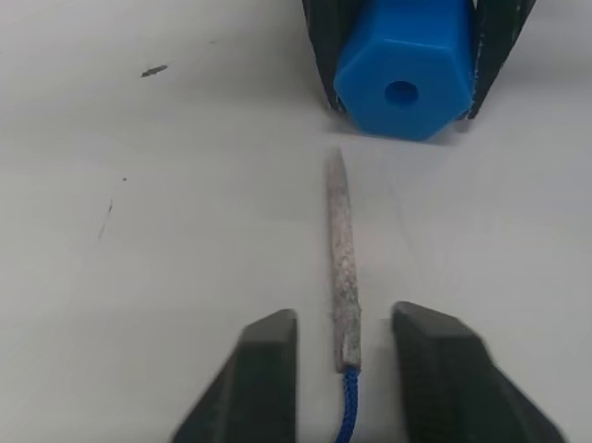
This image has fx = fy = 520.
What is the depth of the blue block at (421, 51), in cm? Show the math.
Real span ~ 2.8 cm
Endpoints: (343, 51), (471, 51)
Span in pixels = 471 - 343 = 128 px
Depth = focal length * real span / span in pixels = 520 * 2.8 / 128 = 11.4 cm
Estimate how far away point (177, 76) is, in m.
0.146
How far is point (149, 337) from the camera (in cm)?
11.1
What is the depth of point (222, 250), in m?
0.119
